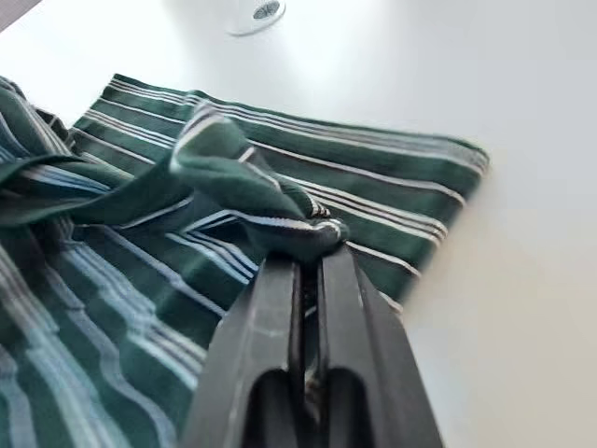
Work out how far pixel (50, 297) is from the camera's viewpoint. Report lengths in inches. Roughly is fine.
6 inches

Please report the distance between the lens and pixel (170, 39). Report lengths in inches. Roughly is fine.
12 inches

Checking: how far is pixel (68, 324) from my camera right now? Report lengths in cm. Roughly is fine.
15 centimetres

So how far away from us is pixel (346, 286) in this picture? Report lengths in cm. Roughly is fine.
7 centimetres

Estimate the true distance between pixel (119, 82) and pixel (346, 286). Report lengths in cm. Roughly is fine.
34 centimetres

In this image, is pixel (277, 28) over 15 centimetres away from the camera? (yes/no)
yes

